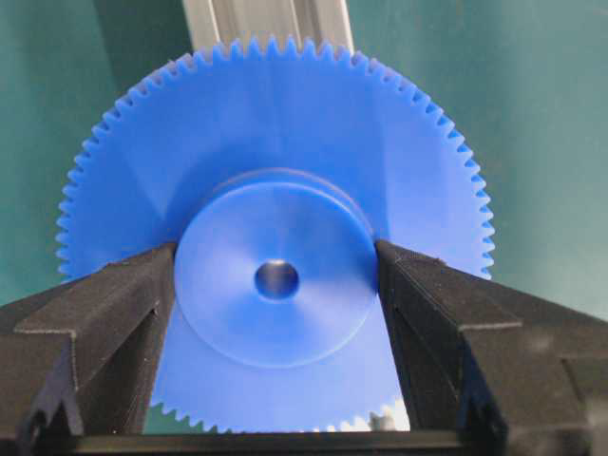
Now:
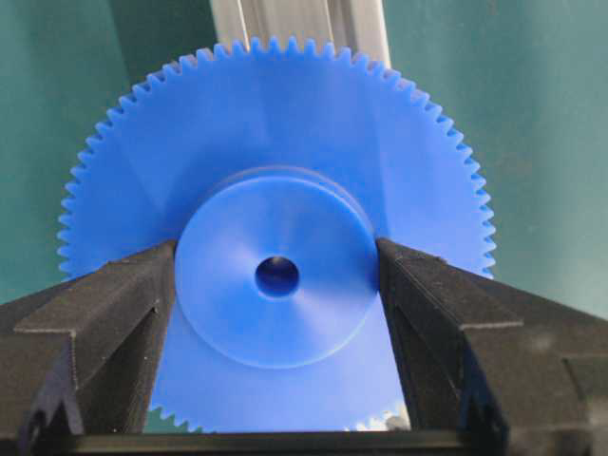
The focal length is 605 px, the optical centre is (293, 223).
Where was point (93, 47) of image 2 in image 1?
[83, 55]
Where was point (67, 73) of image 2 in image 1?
[59, 80]
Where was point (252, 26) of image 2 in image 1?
[225, 31]
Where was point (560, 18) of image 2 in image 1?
[527, 18]
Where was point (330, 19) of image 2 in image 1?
[299, 23]
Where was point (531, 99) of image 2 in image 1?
[502, 97]
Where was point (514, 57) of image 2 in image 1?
[484, 57]
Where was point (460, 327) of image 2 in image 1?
on the gripper
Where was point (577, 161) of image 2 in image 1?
[549, 158]
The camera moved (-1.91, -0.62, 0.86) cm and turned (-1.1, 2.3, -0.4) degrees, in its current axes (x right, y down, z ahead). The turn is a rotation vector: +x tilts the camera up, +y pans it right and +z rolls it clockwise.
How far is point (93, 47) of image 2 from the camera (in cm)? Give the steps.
Same point in image 1: (83, 55)
Lens distortion: small
With the camera's turn undone = (83, 55) rotated by (1.1, -2.3, 0.4) degrees = (55, 38)
Disparity in x = 55 - 93 = -38 px
Pixels from centre = 55 - 293 = -238 px
Depth = (focal length * move right - pixels from centre * move ahead) / disparity = (605 * (-1.91) - (-238) * 0.86) / (-38) = (-1155.55 - (-204.68)) / (-38) = -950.87 / (-38) = 25.0 cm
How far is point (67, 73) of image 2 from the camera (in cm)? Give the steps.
Same point in image 1: (59, 80)
Lens distortion: small
With the camera's turn undone = (59, 80) rotated by (1.1, -2.3, 0.4) degrees = (30, 63)
Disparity in x = 30 - 67 = -37 px
Pixels from centre = 30 - 293 = -263 px
Depth = (focal length * move right - pixels from centre * move ahead) / disparity = (605 * (-1.91) - (-263) * 0.86) / (-37) = (-1155.55 - (-226.18)) / (-37) = -929.37 / (-37) = 25.1 cm
